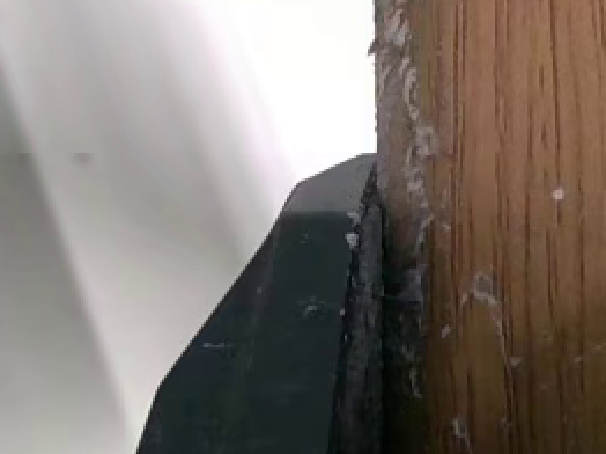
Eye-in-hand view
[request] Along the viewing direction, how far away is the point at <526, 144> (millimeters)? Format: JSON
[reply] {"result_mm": 78}
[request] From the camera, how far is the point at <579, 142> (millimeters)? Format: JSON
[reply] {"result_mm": 77}
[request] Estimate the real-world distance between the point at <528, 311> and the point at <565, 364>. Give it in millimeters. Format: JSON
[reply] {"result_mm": 5}
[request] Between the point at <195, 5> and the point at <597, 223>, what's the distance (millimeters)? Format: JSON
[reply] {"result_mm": 210}
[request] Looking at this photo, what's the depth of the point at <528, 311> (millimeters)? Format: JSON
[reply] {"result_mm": 76}
